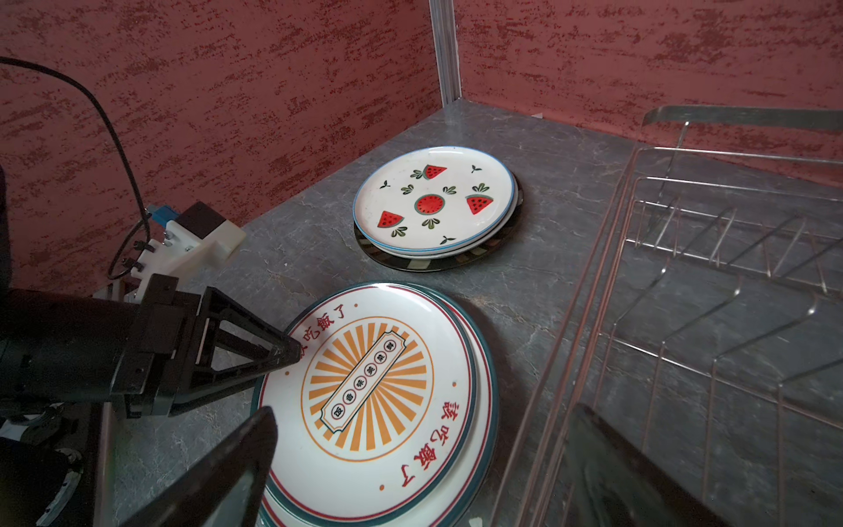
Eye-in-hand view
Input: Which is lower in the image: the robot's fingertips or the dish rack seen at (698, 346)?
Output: the robot's fingertips
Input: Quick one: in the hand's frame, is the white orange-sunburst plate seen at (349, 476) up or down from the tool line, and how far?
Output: 13.6cm down
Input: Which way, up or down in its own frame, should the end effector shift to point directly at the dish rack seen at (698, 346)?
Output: down
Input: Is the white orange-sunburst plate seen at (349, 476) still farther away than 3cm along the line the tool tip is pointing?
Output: yes
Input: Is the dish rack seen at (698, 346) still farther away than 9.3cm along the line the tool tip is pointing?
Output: yes
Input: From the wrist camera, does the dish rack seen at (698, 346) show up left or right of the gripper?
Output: right
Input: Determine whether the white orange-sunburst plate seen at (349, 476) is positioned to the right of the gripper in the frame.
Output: no
